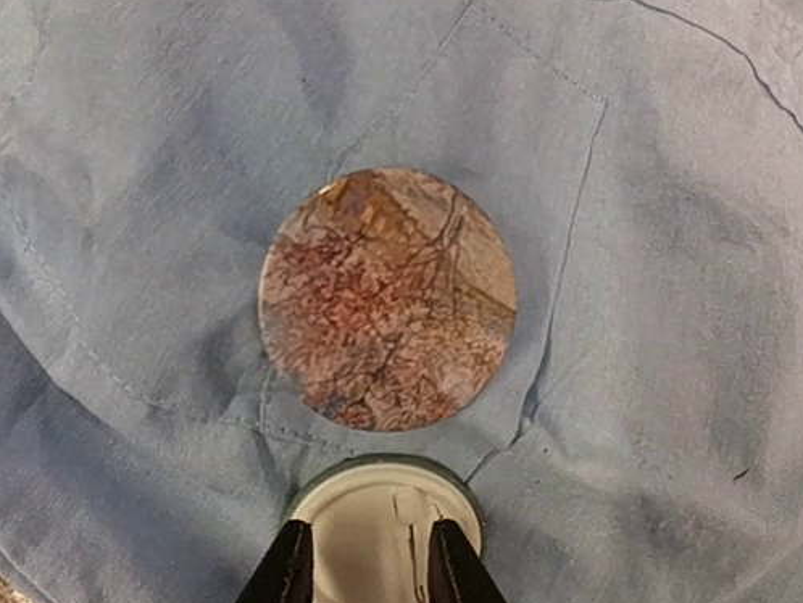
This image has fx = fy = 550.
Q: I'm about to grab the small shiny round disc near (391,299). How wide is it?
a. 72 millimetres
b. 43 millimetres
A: b
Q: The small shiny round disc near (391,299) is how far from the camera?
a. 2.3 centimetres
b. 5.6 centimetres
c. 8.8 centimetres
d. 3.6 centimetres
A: c
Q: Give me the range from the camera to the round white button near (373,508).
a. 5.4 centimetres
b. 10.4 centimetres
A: b
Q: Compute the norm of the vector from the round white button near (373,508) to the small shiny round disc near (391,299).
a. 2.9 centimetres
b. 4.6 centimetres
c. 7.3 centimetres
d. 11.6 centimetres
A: b
